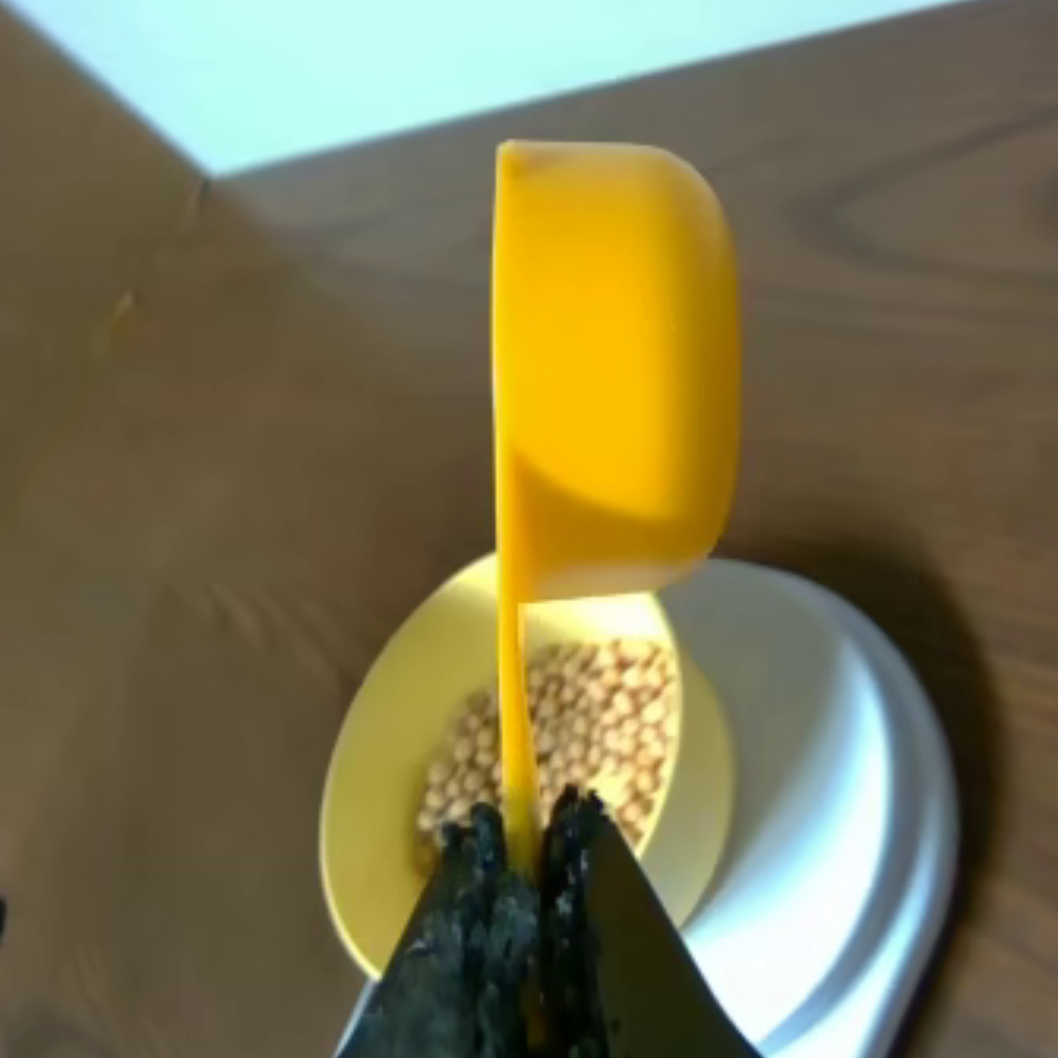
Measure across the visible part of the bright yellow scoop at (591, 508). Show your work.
True size: about 2.8 cm
Opposite edges: (497, 508), (727, 508)
Size in the image = 727 - 497 = 230 px
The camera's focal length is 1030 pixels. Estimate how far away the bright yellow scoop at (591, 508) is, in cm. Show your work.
Depth = focal length * true size / size in the image = 1030 * 2.8 / 230 = 12.5 cm
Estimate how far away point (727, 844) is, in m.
0.25
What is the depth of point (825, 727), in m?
0.25
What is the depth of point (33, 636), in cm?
70.9
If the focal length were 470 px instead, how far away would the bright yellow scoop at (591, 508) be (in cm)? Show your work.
Depth = focal length * true size / size in the image = 470 * 2.8 / 230 = 5.7 cm
